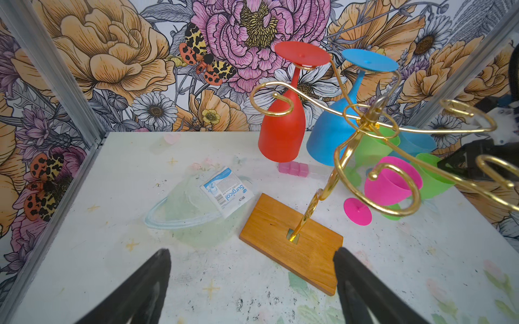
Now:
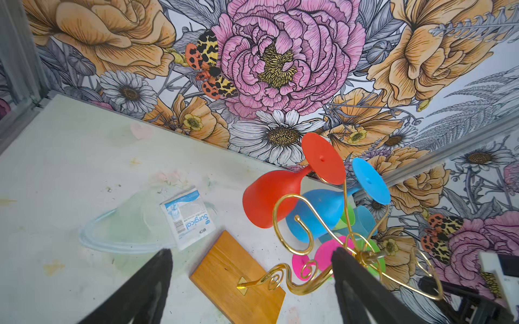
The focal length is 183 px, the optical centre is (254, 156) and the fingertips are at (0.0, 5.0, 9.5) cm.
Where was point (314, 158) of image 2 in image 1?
[293, 57]
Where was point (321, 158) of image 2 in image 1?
[301, 56]
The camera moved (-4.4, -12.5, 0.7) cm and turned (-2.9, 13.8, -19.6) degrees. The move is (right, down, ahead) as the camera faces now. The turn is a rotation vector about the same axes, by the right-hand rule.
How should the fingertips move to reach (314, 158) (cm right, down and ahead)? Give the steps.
Same point in image 1: (293, 57)
Lens distortion: small
Corrected for the turn = (293, 57) rotated by (2.9, -13.8, 19.6) degrees = (281, 61)
Shift in y = 61 - 158 = -97 px
Pixels from centre = 61 - 156 = -95 px
Depth = (focal length × move down - pixels from centre × move ahead) / shift = (183 × (-12.5) - (-95) × 0.7) / (-97) = (-2287.5 - (-66.5)) / (-97) = -2221 / (-97) = 22.9 cm
Right of the camera = (x - centre x) × depth / focal length = (314 - 254) × 22.9 / 183 = 7.5 cm
Down from the camera = (y - centre y) × depth / focal length = (158 - 156) × 22.9 / 183 = 0.3 cm
Offset = (right, down, depth) - fingertips = (7.5, 0.3, 22.9) - (0.0, 5.0, 9.5) = (7.5, -4.7, 13.4) cm
If I closed now, would that point be between the fingertips? no
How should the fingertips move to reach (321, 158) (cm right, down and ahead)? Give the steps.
Same point in image 1: (301, 56)
Lens distortion: small
Corrected for the turn = (301, 56) rotated by (2.9, -13.8, 19.6) degrees = (289, 63)
Shift in y = 63 - 158 = -95 px
Pixels from centre = 63 - 156 = -93 px
Depth = (focal length × move down - pixels from centre × move ahead) / shift = (183 × (-12.5) - (-93) × 0.7) / (-95) = (-2287.5 - (-65.1)) / (-95) = -2222.4 / (-95) = 23.4 cm
Right of the camera = (x - centre x) × depth / focal length = (321 - 254) × 23.4 / 183 = 8.6 cm
Down from the camera = (y - centre y) × depth / focal length = (158 - 156) × 23.4 / 183 = 0.3 cm
Offset = (right, down, depth) - fingertips = (8.6, 0.3, 23.4) - (0.0, 5.0, 9.5) = (8.6, -4.7, 13.9) cm
If I closed now, would that point be between the fingertips? no
